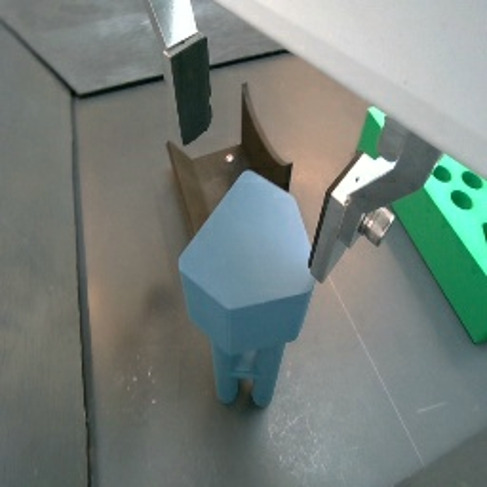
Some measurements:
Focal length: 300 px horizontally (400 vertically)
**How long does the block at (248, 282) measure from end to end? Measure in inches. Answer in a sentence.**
From one end to the other, the block at (248, 282) is roughly 5.8 in.

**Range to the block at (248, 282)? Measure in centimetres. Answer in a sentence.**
The estimated depth of the block at (248, 282) from the camera is 13.6 cm.

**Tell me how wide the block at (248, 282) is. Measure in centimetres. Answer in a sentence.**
The estimated width of the block at (248, 282) is 6.2 cm.

